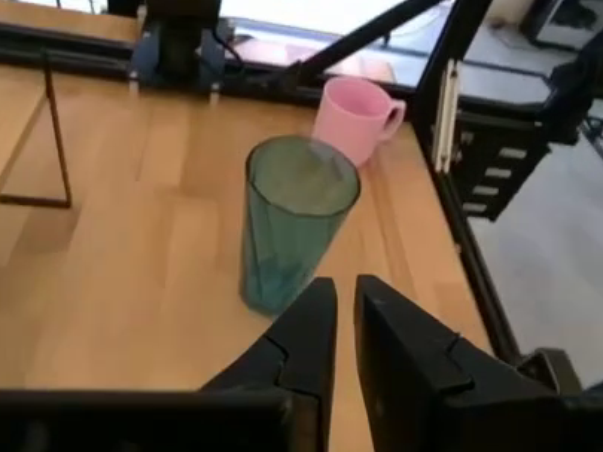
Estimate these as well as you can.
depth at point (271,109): 0.70 meters
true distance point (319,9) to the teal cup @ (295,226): 2.69 meters
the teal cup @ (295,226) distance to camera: 0.36 meters
